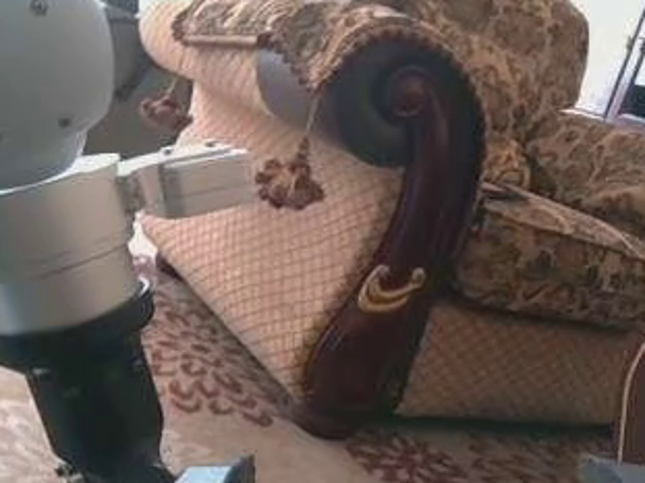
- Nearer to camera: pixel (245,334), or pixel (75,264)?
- Pixel (75,264) is nearer the lens.
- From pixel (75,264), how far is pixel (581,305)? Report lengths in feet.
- Best guess: 4.2 ft.
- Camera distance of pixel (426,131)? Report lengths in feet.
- Maybe 4.0 ft.
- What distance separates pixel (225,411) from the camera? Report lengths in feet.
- Its depth is about 4.3 ft.
